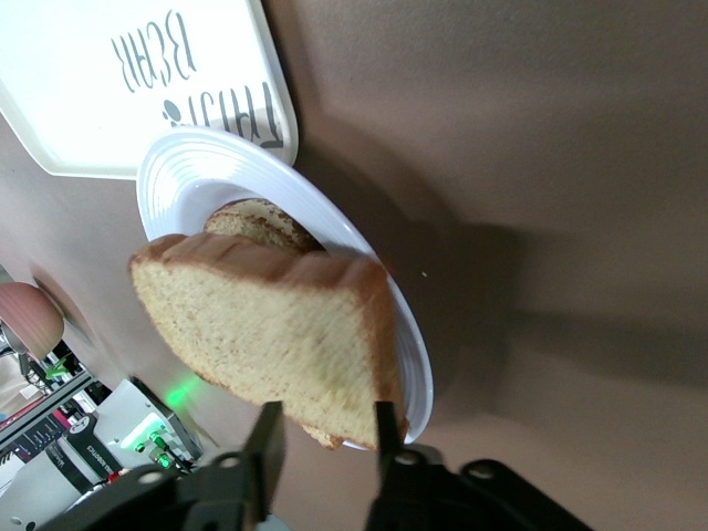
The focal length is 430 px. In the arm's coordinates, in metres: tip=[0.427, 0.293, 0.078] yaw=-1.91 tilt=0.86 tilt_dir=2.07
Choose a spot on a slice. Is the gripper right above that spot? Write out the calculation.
Slice: at (269, 323)
Spot straight below the gripper: (356, 389)
Error right in the picture ~ -0.040 m
Error up in the picture ~ 0.019 m
Picture right, in the arm's axes = (cos(yaw), sin(yaw)) = (cos(-1.91), sin(-1.91)) = (-0.333, -0.943)
Picture up, in the arm's axes = (-sin(yaw), cos(yaw)) = (0.943, -0.333)
Move = error right * picture right + error up * picture up = -0.040 * (-0.333, -0.943) + 0.019 * (0.943, -0.333) = (0.031, 0.031) m
Goal = tip + move = (0.427, 0.293) + (0.031, 0.031) = (0.458, 0.324) m
Length of the move = sqrt(0.031**2 + 0.031**2) = 0.044 m
Lined up (within 0.02 m)? 0.044 >= 0.02, so no
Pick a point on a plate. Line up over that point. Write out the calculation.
Plate: at (195, 170)
Spot straight below the gripper: (356, 389)
Error right in the picture ~ -0.123 m
Error up in the picture ~ 0.048 m
Picture right, in the arm's axes = (cos(yaw), sin(yaw)) = (cos(-1.91), sin(-1.91)) = (-0.333, -0.943)
Picture up, in the arm's axes = (-sin(yaw), cos(yaw)) = (0.943, -0.333)
Move = error right * picture right + error up * picture up = -0.123 * (-0.333, -0.943) + 0.048 * (0.943, -0.333) = (0.086, 0.100) m
Goal = tip + move = (0.427, 0.293) + (0.086, 0.100) = (0.513, 0.393) m
Length of the move = sqrt(0.086**2 + 0.100**2) = 0.132 m
Lined up before the move (within 0.02 m)? 0.132 >= 0.02, so no
